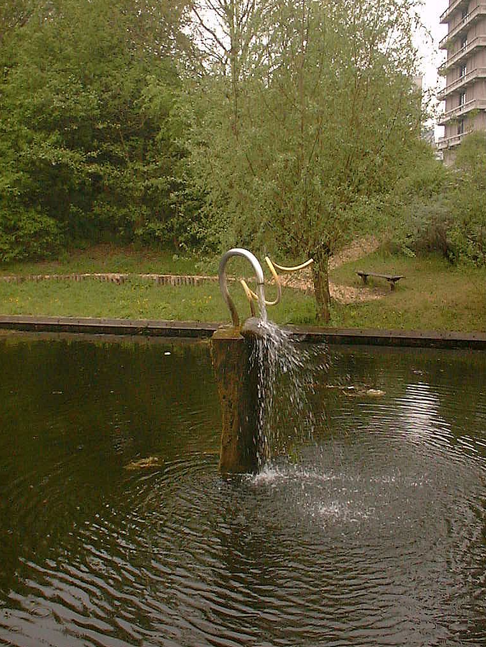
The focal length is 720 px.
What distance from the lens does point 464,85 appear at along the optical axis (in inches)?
1621

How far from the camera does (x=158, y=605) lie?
14.9 feet

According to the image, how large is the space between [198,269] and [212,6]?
7.71 meters

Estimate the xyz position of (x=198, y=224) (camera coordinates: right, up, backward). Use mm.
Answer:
(-1025, 2267, -16357)

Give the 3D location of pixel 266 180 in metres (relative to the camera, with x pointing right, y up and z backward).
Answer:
(0.45, 2.71, -13.61)

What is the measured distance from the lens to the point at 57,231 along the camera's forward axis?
2329cm

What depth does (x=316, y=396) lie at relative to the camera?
383 inches

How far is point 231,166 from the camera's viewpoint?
13928 mm

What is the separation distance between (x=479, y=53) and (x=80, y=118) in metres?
26.3

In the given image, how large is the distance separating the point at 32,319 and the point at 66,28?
1303 cm

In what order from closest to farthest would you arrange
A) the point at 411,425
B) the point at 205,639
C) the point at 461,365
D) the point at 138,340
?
the point at 205,639, the point at 411,425, the point at 461,365, the point at 138,340

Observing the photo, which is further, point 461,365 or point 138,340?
point 138,340

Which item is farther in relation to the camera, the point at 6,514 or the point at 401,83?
the point at 401,83

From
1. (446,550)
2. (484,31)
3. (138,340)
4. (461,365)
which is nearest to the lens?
(446,550)

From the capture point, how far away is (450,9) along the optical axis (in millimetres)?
44034

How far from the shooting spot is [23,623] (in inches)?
172

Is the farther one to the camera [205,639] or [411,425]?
[411,425]

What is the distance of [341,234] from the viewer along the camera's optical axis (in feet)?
45.5

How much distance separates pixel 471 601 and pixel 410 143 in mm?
10820

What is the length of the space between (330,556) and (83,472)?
2.80m

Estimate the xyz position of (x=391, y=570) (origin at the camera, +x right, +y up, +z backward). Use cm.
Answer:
(103, -171, -497)

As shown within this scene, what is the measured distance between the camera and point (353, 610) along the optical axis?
14.7 ft

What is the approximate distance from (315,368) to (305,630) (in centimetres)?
739
